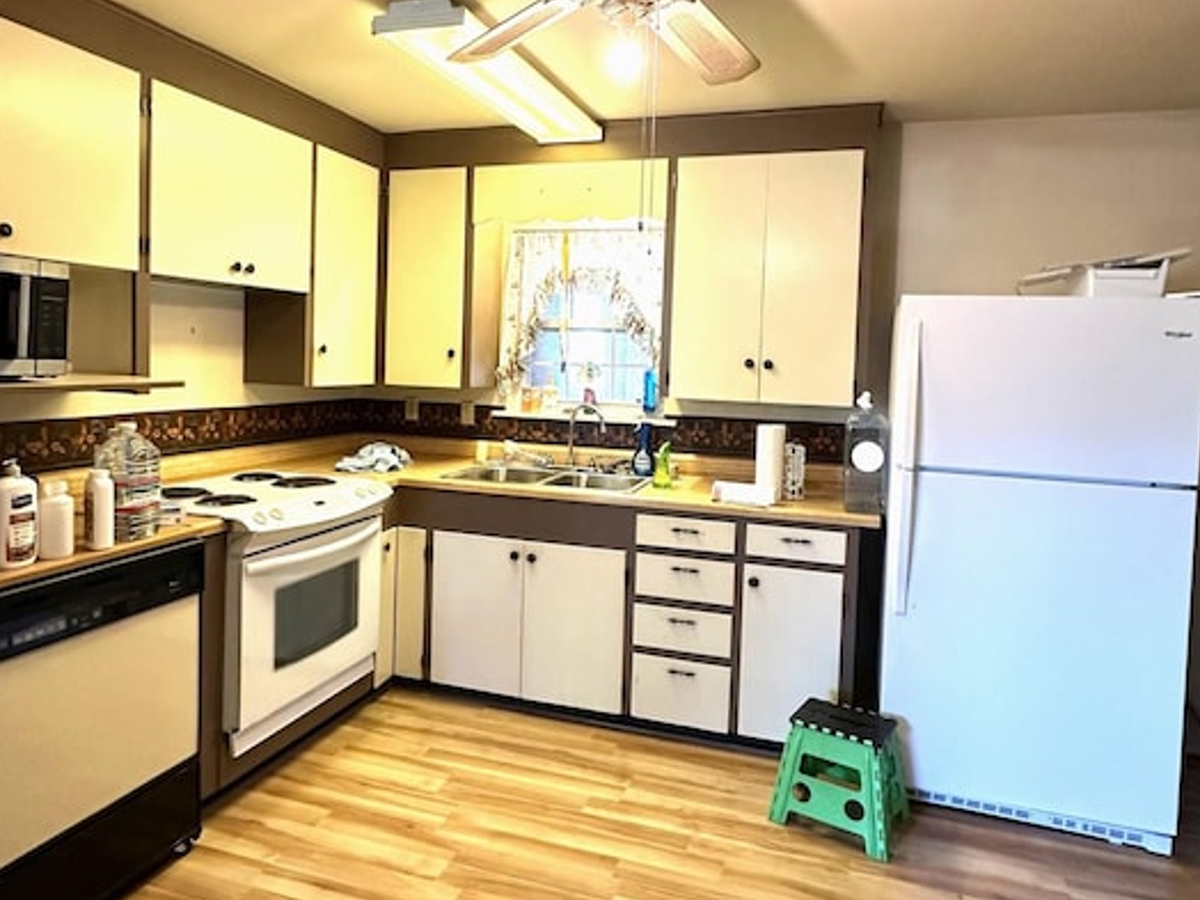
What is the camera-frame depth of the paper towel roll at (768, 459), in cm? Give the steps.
Opposite edges: (771, 423), (768, 504)
True size parallel to the image plane ~ 29.8 cm
Apparent size = sqrt((771 - 768)**2 + (504 - 423)**2) = 81 px
Focal length ~ 800 px
Depth = focal length * true size / apparent size = 800 * 29.8 / 81 = 294.3 cm
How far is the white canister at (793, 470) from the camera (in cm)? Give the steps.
Opposite edges: (796, 440), (794, 501)
True size parallel to the image plane ~ 22.8 cm
Apparent size = sqrt((796 - 794)**2 + (501 - 440)**2) = 61 px
Depth = focal length * true size / apparent size = 800 * 22.8 / 61 = 299.0 cm
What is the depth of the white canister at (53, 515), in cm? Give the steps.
Opposite edges: (55, 479), (55, 562)
True size parallel to the image plane ~ 19.6 cm
Apparent size = 562 - 479 = 83 px
Depth = focal length * true size / apparent size = 800 * 19.6 / 83 = 188.9 cm
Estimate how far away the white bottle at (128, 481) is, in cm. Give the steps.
Opposite edges: (116, 424), (150, 537)
True size parallel to the image plane ~ 31.2 cm
Apparent size = sqrt((150 - 116)**2 + (537 - 424)**2) = 118 px
Depth = focal length * true size / apparent size = 800 * 31.2 / 118 = 211.5 cm
